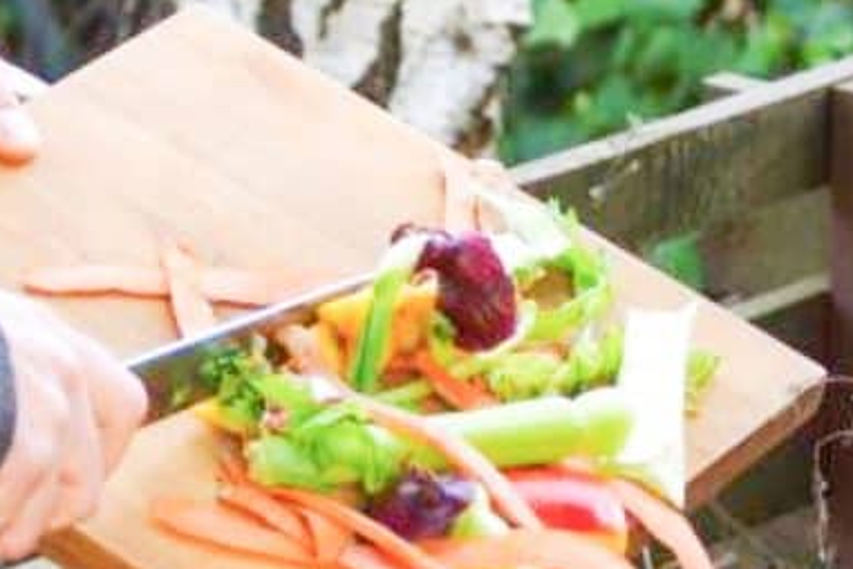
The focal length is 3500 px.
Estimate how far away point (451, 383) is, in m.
2.580
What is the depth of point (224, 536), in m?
2.381
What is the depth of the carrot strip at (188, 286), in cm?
263.7
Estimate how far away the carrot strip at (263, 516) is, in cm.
240.9
